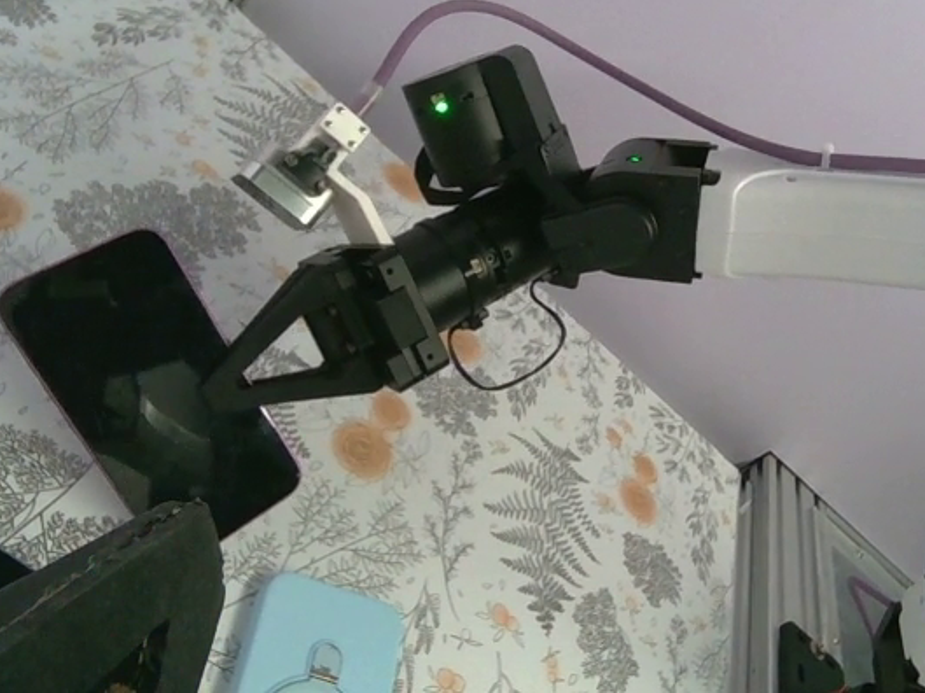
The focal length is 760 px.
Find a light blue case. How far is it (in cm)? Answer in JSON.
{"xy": [324, 639], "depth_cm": 36.1}
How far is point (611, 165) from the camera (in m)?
0.389
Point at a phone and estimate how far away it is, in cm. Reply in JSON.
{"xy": [107, 321], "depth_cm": 32.7}
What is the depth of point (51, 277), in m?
0.317
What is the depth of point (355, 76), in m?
0.743
